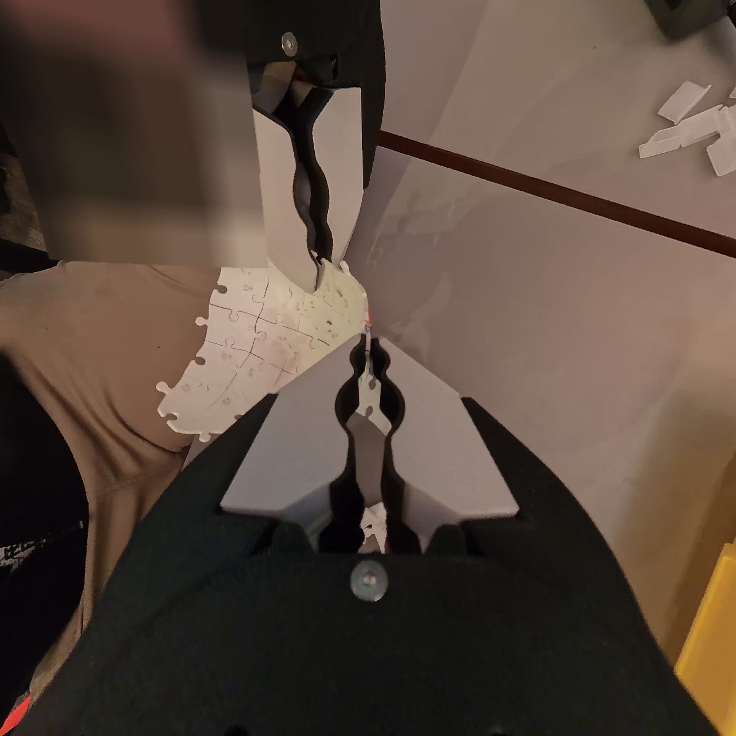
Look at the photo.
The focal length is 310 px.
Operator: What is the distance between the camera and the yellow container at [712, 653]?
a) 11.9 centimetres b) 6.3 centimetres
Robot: a
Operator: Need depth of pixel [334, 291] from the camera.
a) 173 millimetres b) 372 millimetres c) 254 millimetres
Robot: a
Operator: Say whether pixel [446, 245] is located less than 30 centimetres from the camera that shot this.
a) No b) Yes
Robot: b
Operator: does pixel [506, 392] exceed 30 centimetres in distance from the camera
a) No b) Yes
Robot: a
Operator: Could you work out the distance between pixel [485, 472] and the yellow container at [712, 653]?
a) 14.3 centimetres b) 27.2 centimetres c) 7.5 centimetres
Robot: a
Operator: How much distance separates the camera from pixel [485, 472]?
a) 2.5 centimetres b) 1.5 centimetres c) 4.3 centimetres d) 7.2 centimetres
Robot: d
